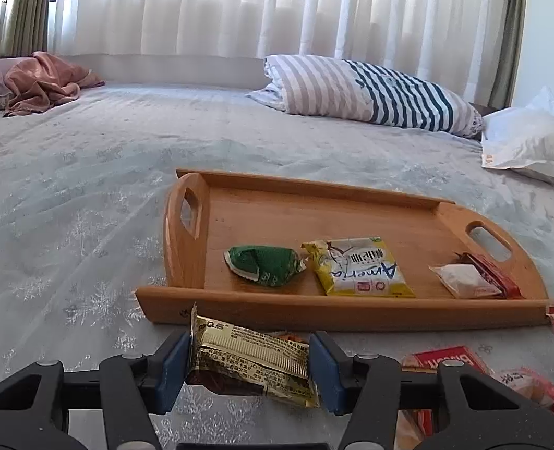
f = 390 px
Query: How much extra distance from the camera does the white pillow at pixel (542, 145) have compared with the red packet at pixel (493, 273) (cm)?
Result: 59.6 cm.
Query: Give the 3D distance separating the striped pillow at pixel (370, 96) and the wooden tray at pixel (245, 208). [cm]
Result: 106.5 cm.
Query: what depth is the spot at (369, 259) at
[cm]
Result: 31.7 cm.
